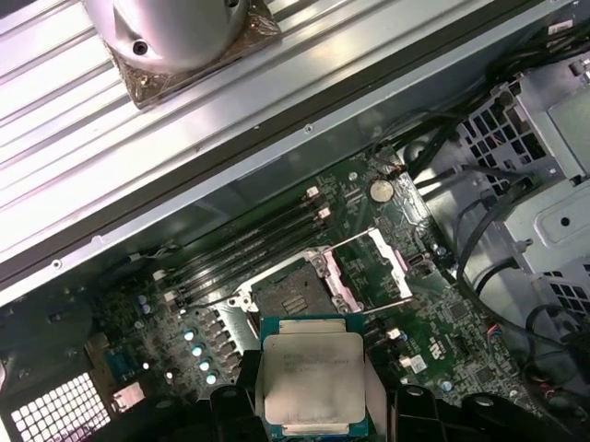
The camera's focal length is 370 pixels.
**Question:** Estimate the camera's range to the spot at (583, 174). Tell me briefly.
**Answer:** About 9.5 inches.

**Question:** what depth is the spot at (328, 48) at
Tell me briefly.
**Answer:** About 14.1 inches.

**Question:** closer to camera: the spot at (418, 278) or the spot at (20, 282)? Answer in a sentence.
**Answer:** The nearer one is the spot at (20, 282).

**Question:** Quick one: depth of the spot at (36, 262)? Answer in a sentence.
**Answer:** That's 6.8 inches.

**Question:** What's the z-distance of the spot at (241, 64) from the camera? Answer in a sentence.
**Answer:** The depth is 14.1 inches.

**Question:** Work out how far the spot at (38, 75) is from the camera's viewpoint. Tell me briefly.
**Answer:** 14.3 inches.

